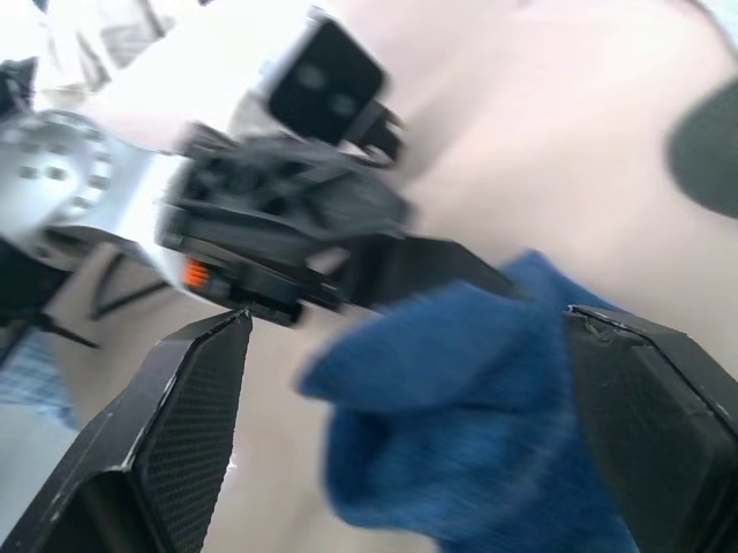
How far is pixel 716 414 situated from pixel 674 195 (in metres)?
0.149

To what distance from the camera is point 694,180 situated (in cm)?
17.8

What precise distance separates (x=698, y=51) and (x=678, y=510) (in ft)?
0.786

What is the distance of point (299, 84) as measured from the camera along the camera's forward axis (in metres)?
0.178

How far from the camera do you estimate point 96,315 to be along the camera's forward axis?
27.6 cm

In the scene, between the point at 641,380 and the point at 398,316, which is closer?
the point at 641,380

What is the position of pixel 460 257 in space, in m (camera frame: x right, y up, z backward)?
(0.032, 0.006, -0.149)

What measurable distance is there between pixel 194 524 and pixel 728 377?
0.271ft

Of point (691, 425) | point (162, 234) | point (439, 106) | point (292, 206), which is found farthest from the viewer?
point (439, 106)

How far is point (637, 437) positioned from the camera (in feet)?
0.234

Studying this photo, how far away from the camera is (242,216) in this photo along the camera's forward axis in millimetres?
129

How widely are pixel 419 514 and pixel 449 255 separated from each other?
3.12 inches

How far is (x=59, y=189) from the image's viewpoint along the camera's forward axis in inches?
7.72

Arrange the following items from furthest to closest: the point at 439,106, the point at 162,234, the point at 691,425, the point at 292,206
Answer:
1. the point at 439,106
2. the point at 162,234
3. the point at 292,206
4. the point at 691,425

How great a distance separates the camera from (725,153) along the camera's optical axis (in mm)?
176

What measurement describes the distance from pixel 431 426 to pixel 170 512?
0.089 meters

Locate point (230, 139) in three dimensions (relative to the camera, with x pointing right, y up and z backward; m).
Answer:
(-0.048, 0.049, -0.164)

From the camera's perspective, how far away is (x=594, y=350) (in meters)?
0.086

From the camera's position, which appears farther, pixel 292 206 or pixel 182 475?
pixel 292 206

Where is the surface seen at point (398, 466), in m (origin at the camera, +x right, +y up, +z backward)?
(0.010, -0.057, -0.135)

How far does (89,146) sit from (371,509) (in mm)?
187

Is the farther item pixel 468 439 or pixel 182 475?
pixel 468 439

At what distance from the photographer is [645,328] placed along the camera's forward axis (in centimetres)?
7.7
